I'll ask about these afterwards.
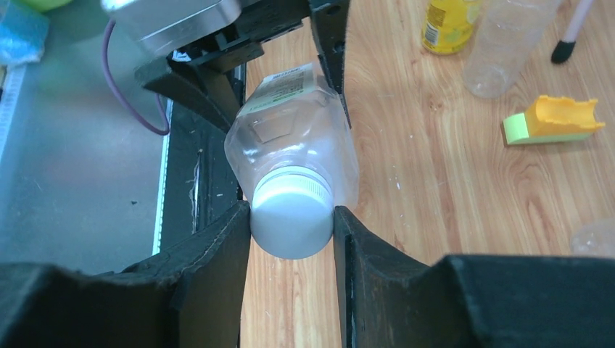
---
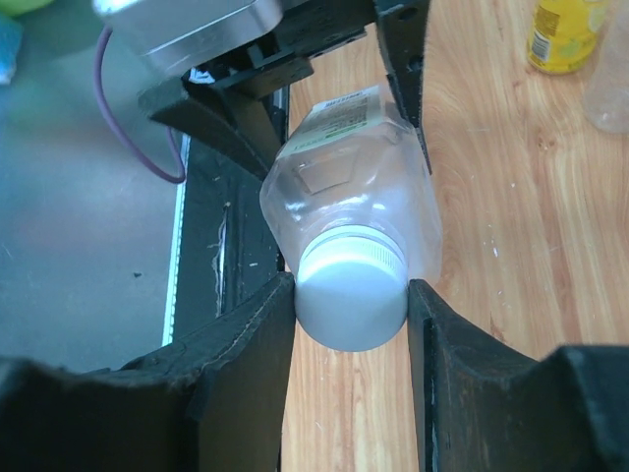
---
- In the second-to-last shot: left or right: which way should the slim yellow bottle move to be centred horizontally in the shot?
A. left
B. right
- A
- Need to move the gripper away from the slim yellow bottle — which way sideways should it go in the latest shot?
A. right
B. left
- B
